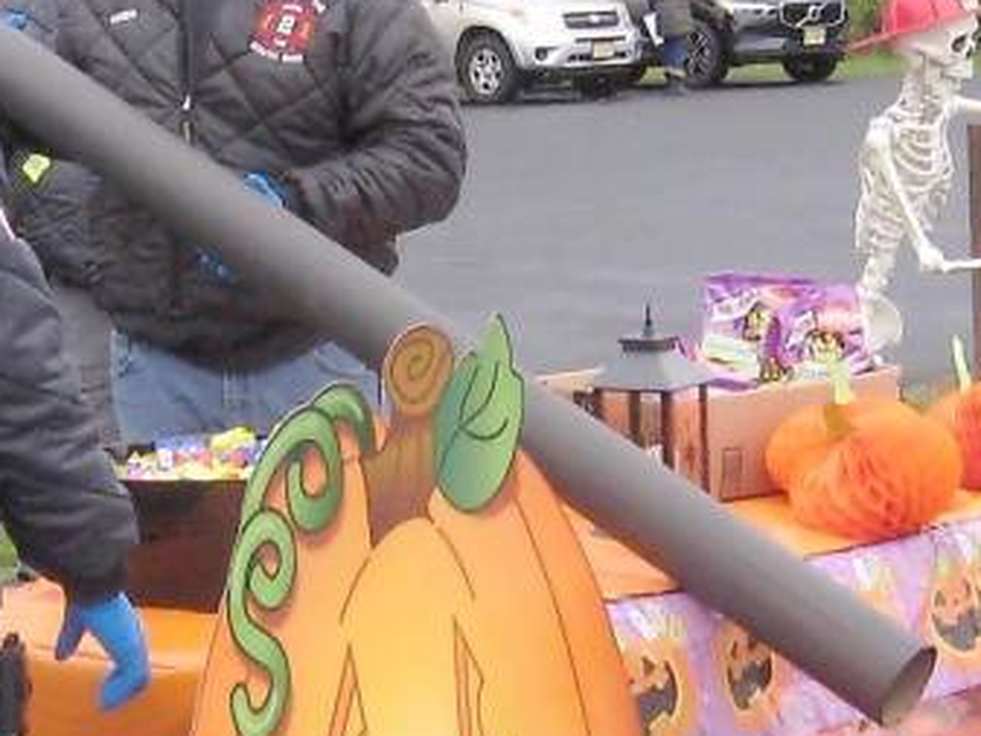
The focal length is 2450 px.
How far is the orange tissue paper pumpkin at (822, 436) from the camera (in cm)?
388.3
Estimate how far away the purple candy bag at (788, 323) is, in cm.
424.6
